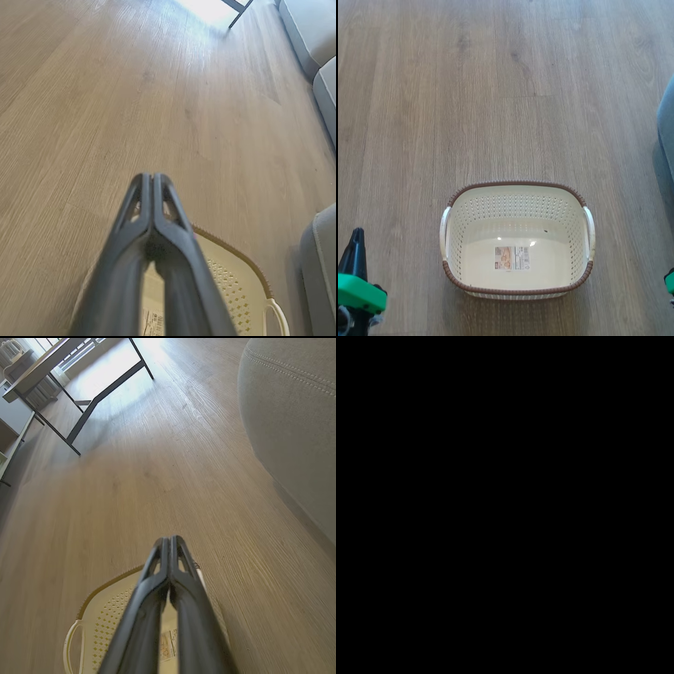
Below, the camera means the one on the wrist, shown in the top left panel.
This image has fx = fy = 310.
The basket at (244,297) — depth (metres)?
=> 0.543 m
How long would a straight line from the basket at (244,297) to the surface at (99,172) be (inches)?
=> 14.6 in
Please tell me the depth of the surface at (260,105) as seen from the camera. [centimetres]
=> 126.3 cm
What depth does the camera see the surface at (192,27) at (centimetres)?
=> 135.4 cm
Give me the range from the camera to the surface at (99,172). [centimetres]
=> 66.5 cm
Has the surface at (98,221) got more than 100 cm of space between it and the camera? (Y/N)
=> N
